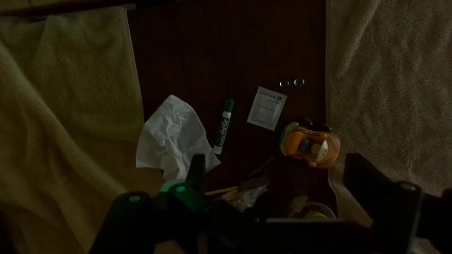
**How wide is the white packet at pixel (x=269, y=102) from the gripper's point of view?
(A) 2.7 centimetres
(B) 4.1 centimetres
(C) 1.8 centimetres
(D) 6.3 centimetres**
(D)

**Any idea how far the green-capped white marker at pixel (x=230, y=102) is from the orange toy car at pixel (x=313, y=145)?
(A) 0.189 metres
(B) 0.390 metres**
(A)

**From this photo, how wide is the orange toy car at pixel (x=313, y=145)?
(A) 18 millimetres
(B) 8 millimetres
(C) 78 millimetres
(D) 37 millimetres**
(C)

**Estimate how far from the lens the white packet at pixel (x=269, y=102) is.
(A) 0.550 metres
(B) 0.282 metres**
(A)

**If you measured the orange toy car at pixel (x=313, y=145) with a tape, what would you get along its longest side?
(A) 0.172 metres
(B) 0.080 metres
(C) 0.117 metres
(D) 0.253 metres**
(C)

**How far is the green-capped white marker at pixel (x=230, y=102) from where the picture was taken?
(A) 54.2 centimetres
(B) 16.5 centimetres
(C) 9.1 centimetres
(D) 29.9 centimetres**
(A)

